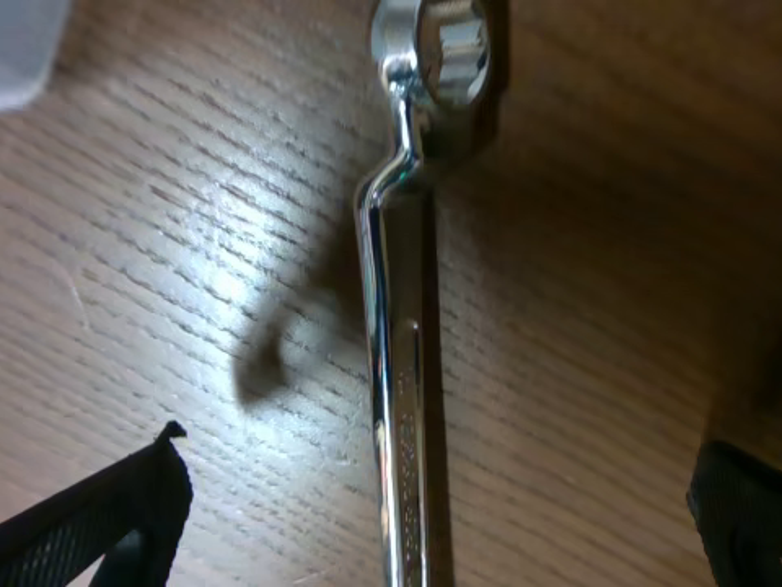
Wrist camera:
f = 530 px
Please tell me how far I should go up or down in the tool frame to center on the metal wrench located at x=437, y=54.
Up 71 mm.
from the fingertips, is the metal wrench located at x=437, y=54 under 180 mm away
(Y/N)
Y.
